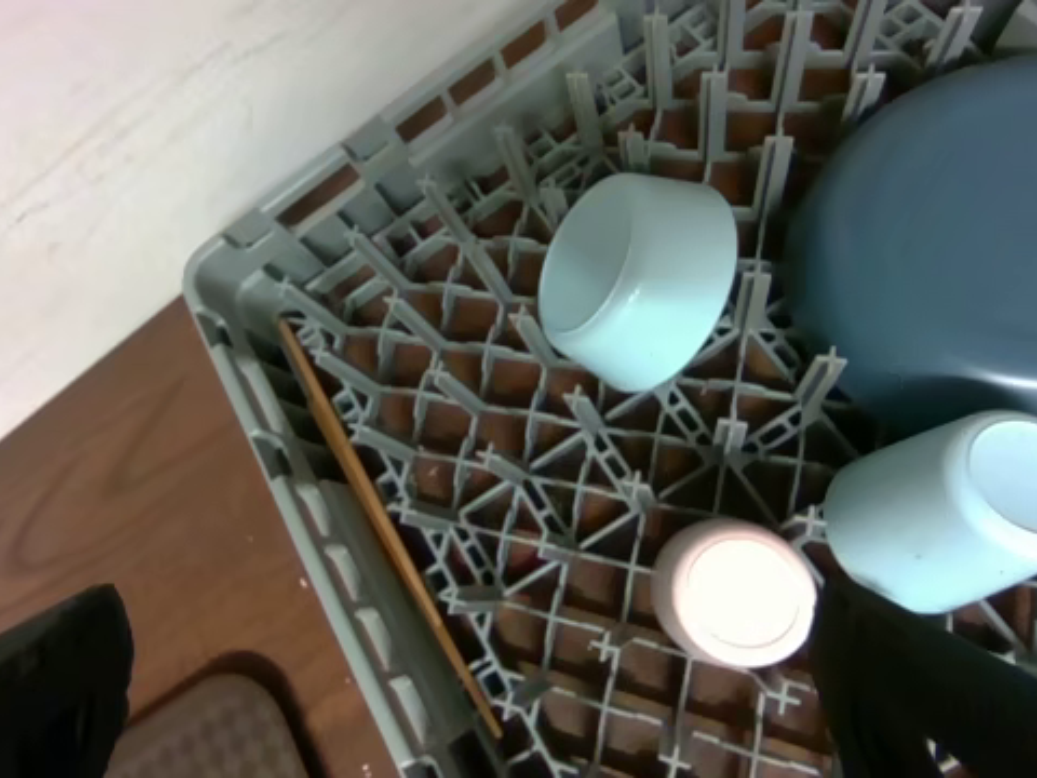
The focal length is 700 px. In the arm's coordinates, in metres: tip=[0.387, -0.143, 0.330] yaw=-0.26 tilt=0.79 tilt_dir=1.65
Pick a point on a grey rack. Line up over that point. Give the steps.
Grey rack: at (543, 472)
Where the gripper would land: (643, 619)
Error right in the image ≈ -0.053 m
Error up in the image ≈ 0.084 m
Image right, in the arm's axes = (cos(yaw), sin(yaw)) = (cos(-0.26), sin(-0.26)) = (0.966, -0.257)
Image up, in the arm's axes = (-sin(yaw), cos(yaw)) = (0.257, 0.966)
Move = error right × image right + error up × image up = -0.053 × (0.966, -0.257) + 0.084 × (0.257, 0.966) = (-0.030, 0.095) m
Target = tip + move = (0.387, -0.143) + (-0.030, 0.095) = (0.357, -0.048) m
Distance to move = √((-0.030)² + 0.095²) = 0.100 m
Lined up before the move (within 0.02 m)? 0.100 ≥ 0.02, so no
